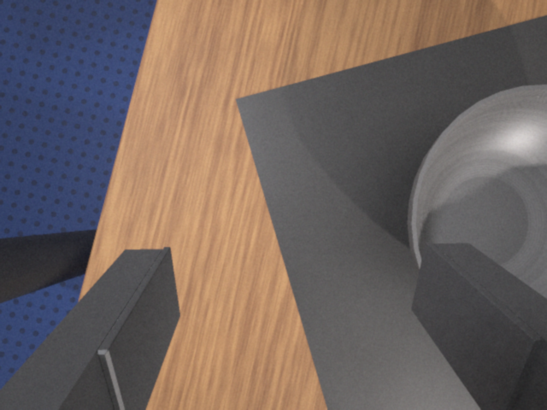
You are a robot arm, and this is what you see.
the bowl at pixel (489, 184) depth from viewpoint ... 25.2 centimetres
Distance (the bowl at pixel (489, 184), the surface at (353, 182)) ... 12.0 centimetres
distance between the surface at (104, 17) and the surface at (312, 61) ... 112.0 centimetres
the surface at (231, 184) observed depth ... 24.5 centimetres
